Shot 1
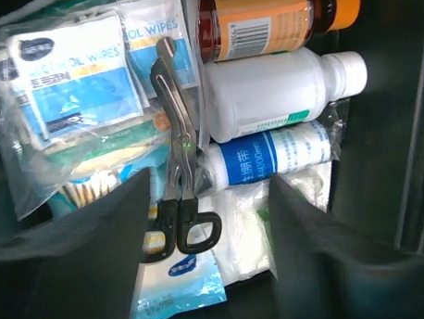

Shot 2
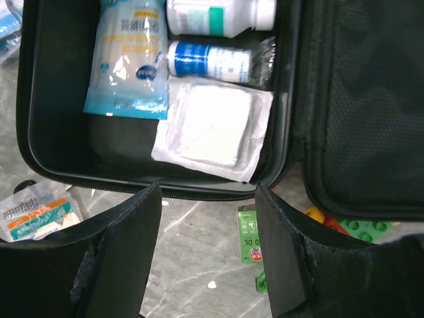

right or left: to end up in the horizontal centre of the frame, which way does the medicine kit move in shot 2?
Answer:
Left
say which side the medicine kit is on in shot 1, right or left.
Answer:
Left
